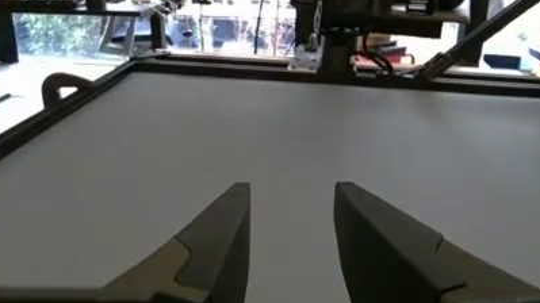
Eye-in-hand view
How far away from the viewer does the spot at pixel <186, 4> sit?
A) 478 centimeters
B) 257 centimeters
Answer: B
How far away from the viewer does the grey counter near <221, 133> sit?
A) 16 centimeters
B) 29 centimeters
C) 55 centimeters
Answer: C
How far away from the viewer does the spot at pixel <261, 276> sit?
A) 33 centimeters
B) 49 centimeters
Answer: A
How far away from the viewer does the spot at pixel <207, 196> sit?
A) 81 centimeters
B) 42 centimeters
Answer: B
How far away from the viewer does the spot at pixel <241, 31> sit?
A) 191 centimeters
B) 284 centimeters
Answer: B
